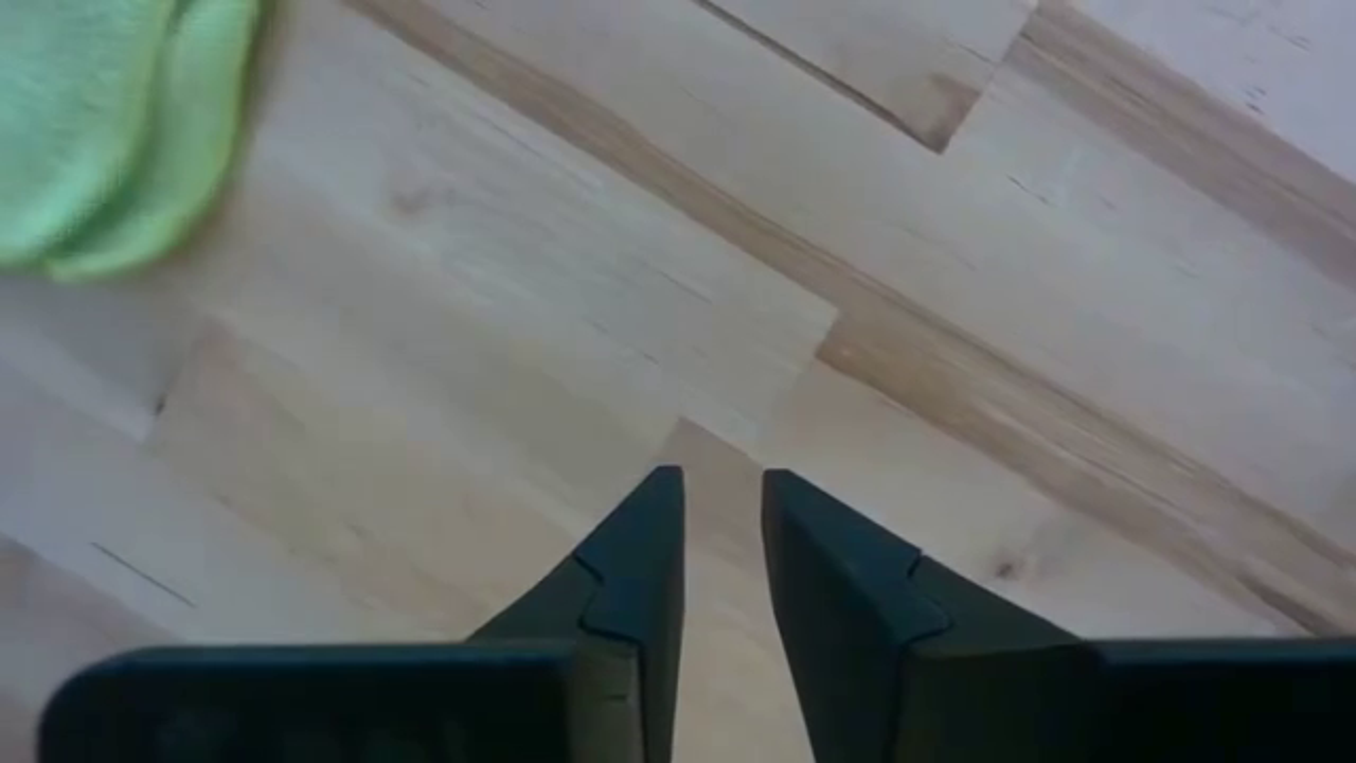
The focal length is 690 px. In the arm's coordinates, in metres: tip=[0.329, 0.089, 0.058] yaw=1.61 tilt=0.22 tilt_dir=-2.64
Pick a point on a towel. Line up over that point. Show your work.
Towel: at (106, 128)
Going straight down, the gripper lands at: (742, 408)
Error right in the picture: about -0.165 m
Error up in the picture: about 0.072 m
Picture right, in the arm's axes = (cos(yaw), sin(yaw)) = (cos(1.61), sin(1.61)) = (-0.039, 0.999)
Picture up, in the arm's axes = (-sin(yaw), cos(yaw)) = (-0.999, -0.039)
Move = error right * picture right + error up * picture up = -0.165 * (-0.039, 0.999) + 0.072 * (-0.999, -0.039) = (-0.065, -0.168) m
Goal = tip + move = (0.329, 0.089) + (-0.065, -0.168) = (0.264, -0.079) m
Distance to move = sqrt((-0.065)^2 + (-0.168)^2) = 0.180 m
Lined up before the move (within 0.02 m)? 0.180 >= 0.02, so no
